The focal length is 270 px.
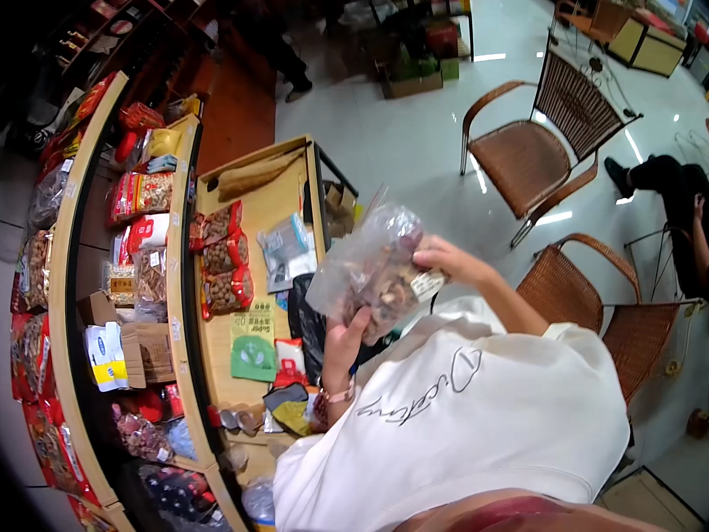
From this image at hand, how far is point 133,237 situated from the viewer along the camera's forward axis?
0.649 m

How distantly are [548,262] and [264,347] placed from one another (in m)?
1.160

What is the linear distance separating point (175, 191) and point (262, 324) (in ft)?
1.913

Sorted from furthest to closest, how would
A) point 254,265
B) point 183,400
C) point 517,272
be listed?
point 517,272 → point 254,265 → point 183,400

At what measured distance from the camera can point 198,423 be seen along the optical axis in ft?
1.913

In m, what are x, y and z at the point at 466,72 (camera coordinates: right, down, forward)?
(0.842, -1.536, 1.597)

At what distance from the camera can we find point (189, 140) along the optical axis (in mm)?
767

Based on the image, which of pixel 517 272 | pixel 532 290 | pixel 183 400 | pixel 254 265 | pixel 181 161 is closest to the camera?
pixel 183 400

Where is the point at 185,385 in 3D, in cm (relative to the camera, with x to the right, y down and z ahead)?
(-48.0, 32.8, 59.6)

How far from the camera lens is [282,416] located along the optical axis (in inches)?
32.04

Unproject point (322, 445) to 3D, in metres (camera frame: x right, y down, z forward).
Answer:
(-0.048, 0.239, 0.303)

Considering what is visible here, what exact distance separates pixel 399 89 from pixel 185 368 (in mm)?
1951

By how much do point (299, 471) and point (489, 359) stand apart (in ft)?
0.897

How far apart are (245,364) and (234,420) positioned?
24.1 centimetres

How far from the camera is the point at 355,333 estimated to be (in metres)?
0.335

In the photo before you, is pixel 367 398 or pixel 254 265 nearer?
pixel 367 398

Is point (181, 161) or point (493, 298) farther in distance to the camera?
point (181, 161)

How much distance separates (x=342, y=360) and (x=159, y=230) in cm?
70.1

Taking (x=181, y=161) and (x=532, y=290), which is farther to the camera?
(x=532, y=290)

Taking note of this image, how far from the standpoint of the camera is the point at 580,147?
72.9cm

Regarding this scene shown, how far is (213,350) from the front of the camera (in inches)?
40.74

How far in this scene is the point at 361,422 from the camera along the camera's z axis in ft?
0.956

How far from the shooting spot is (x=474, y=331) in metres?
0.415
